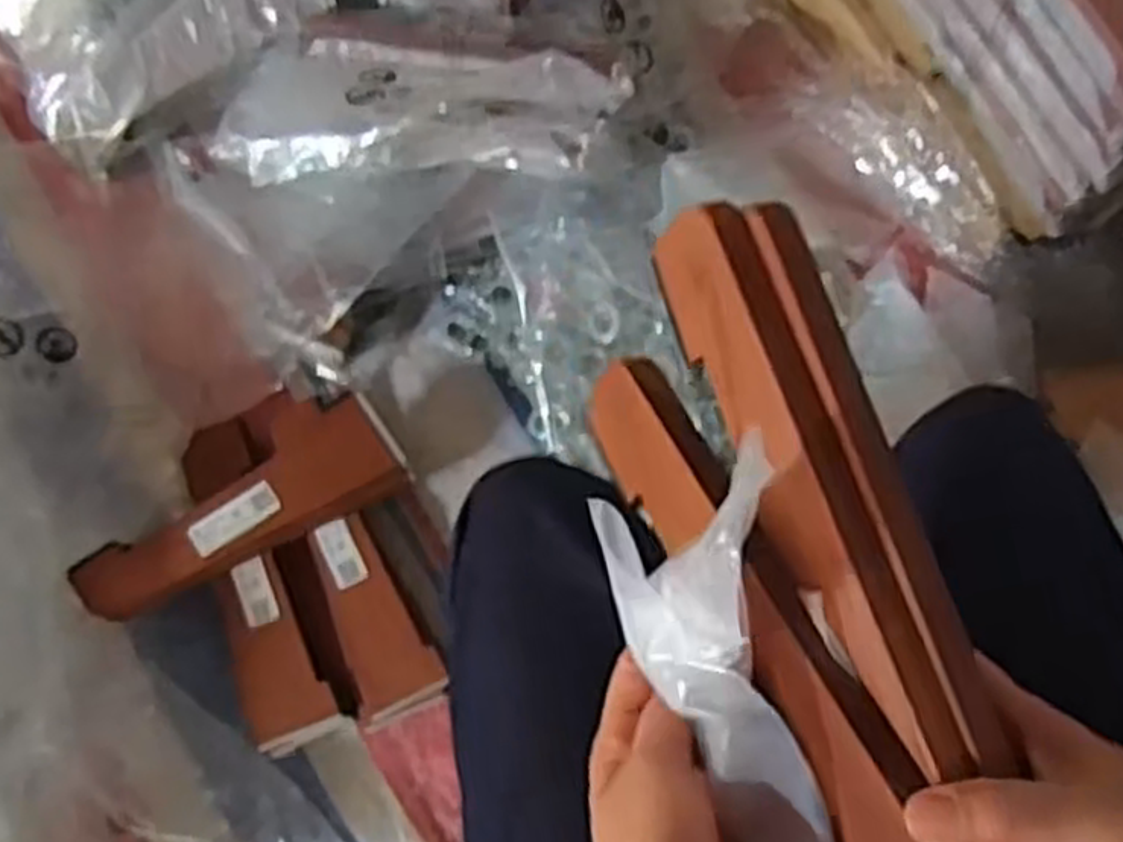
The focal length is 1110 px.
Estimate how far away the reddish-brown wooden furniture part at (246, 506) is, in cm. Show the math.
Opposite edges: (70, 581), (380, 431)
Physical span ≈ 31.0 cm
Apparent span = √((380 - 70)² + (581 - 431)²) = 344 px
Depth = focal length · physical span / apparent span = 1110 · 31.0 / 344 = 100.0 cm
